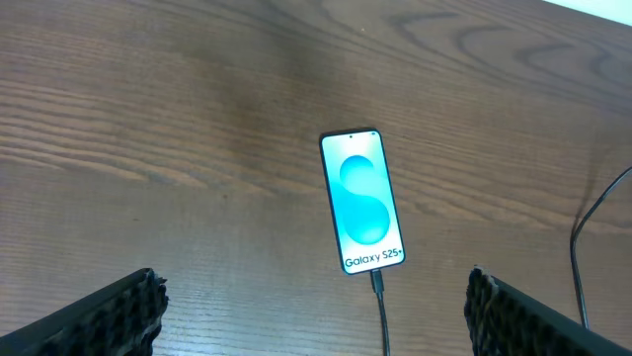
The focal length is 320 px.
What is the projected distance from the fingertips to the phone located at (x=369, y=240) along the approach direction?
22 cm
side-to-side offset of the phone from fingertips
right: 6 cm
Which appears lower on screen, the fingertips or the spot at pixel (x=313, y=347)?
the spot at pixel (x=313, y=347)
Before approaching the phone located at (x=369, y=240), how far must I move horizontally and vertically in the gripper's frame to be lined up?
right: 6 cm / down: 15 cm
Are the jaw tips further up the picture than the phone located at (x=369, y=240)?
no
